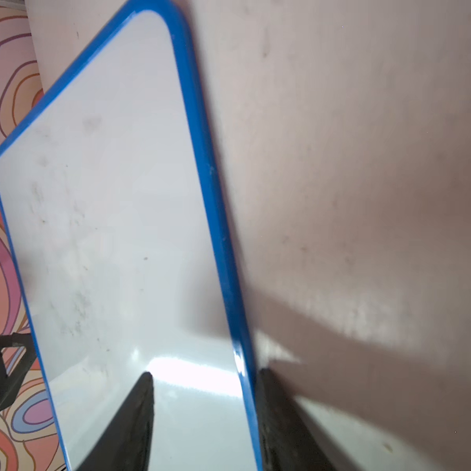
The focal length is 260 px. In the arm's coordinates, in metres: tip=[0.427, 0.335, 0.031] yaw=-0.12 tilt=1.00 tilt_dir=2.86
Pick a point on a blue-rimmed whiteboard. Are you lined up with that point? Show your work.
Blue-rimmed whiteboard: pixel (106, 172)
Spot straight below the gripper: (252, 361)
Offset right in the picture ≈ -0.077 m
Offset up in the picture ≈ 0.064 m
Picture right, in the arm's axes = (cos(yaw), sin(yaw)) = (cos(-0.12), sin(-0.12)) = (0.993, -0.120)
Picture up, in the arm's axes = (-sin(yaw), cos(yaw)) = (0.120, 0.993)
Move = offset right · picture right + offset up · picture up = -0.077 · (0.993, -0.120) + 0.064 · (0.120, 0.993) = (-0.069, 0.073) m
Target = tip + move = (0.427, 0.335) + (-0.069, 0.073) = (0.358, 0.408) m
Length of the move = √((-0.069)² + 0.073²) = 0.100 m
Lined up (within 0.02 m)? 0.100 ≥ 0.02, so no
